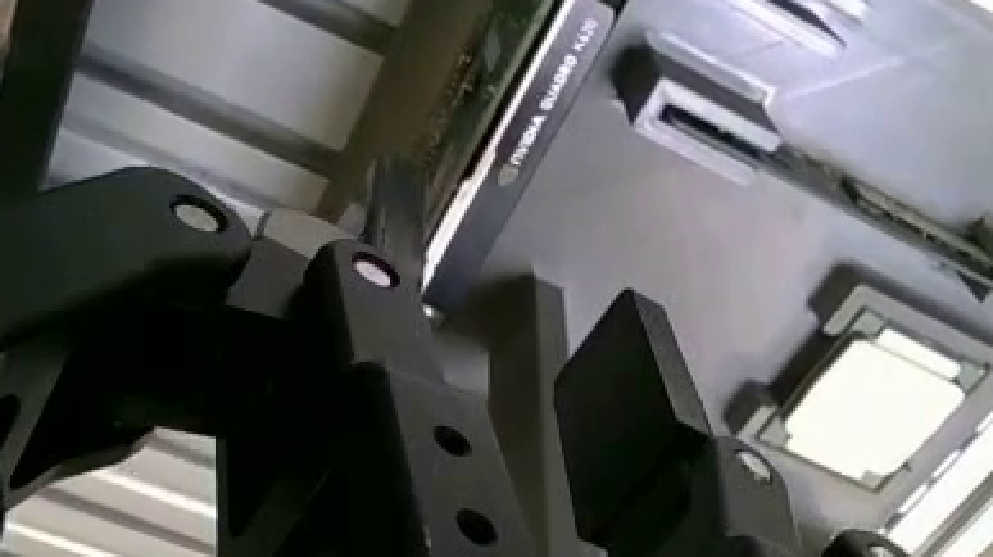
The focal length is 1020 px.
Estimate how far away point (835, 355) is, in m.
0.291
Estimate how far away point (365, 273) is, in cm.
11.4
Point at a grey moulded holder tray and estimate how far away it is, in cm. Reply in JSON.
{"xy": [794, 119], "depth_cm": 26.8}
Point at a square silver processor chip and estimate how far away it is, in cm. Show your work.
Location: (886, 388)
Edge pixels: (823, 466), (926, 344)
Apparent size = sqrt((926 - 823)^2 + (466 - 344)^2) = 160 px
True size: about 4.8 cm
Distance from the camera = focal length * true size / apparent size = 1020 * 4.8 / 160 = 30.6 cm
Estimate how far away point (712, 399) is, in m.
0.315
